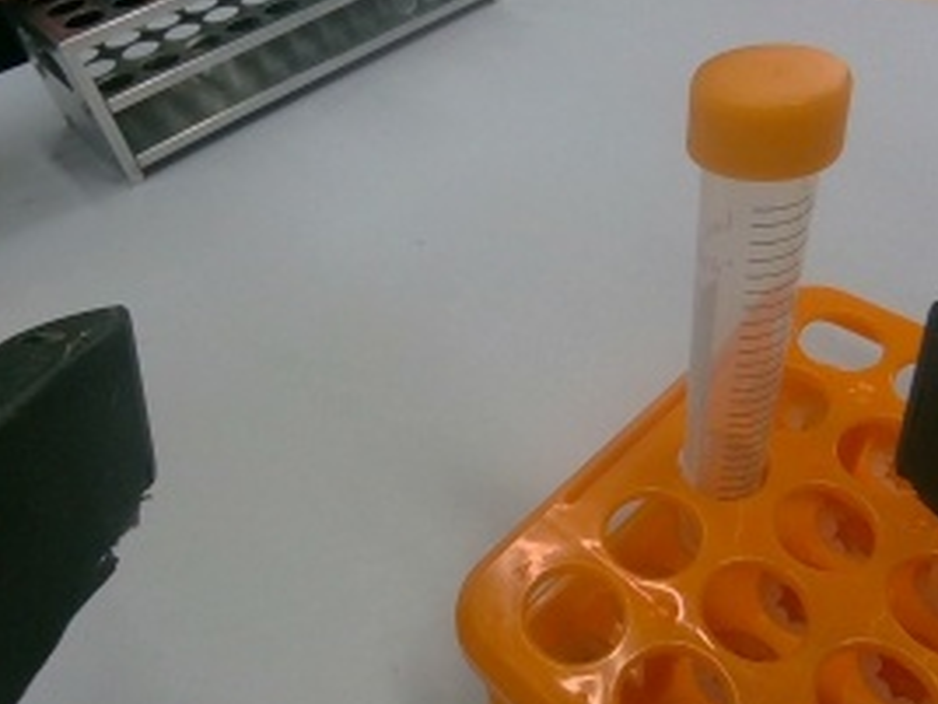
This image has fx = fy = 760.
Would the orange cap at <771, 92> be left of centre in a horizontally flipped copy of this image? Answer: Yes
Which way should the camera pan to bring the orange plastic rack at <775, 625> to the middle of the frame: right or left? Answer: Right
